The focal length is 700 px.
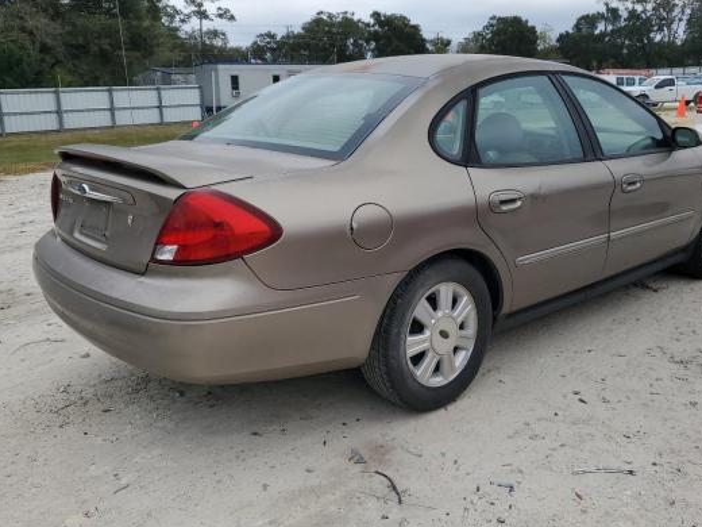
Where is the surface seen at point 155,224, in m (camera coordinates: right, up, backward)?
(-0.72, 0.14, -2.59)

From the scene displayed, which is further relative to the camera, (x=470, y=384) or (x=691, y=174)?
(x=691, y=174)

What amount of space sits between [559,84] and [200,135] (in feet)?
6.41

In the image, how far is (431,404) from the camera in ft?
10.2

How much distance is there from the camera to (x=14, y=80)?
3160 cm

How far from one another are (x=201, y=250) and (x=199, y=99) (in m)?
30.7

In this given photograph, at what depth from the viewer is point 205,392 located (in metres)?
3.44

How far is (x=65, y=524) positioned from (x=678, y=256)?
394cm

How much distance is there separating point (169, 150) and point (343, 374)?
140 centimetres

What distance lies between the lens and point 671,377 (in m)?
3.45

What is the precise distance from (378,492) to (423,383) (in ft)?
1.96

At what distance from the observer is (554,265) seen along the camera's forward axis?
3.51 m

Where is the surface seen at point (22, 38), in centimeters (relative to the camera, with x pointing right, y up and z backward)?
(-1539, 1053, -3278)

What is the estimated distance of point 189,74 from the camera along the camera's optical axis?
145 ft

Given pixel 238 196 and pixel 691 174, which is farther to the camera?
pixel 691 174

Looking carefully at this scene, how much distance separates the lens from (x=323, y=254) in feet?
8.55

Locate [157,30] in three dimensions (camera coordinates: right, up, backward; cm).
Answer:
(-1030, 1239, -3708)

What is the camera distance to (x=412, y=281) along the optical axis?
9.55ft

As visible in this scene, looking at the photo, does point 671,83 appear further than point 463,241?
Yes

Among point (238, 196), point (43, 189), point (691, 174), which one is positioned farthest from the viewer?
point (43, 189)

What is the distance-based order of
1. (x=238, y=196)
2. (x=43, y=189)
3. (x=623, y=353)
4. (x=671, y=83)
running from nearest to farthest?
(x=238, y=196) → (x=623, y=353) → (x=43, y=189) → (x=671, y=83)

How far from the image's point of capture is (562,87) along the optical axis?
12.4ft

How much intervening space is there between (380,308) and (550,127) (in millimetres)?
1552
